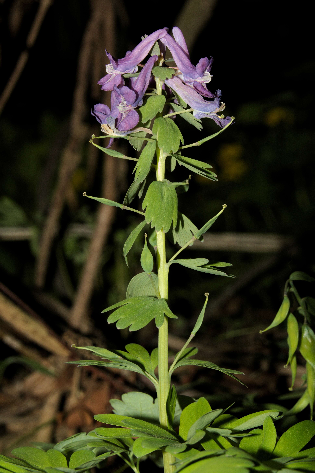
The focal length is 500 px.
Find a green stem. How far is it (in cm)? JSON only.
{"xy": [164, 328], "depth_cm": 15.7}
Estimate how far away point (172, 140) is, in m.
0.152
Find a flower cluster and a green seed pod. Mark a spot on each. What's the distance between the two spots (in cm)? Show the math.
Flower cluster: at (140, 83), depth ≈ 15.7 cm
Green seed pod: at (292, 336), depth ≈ 18.2 cm
Offset in the image plane ≈ 10.1 cm
Depth offset = 18.2 - 15.7 = 2.5 cm
Distance = √(offset in the image plane² + depth offset²) = √(10.1² + 2.5²) = 10.4 cm
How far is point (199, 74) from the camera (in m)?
0.159
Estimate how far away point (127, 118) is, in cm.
15.4
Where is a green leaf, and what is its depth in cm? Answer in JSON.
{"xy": [139, 312], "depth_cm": 15.1}
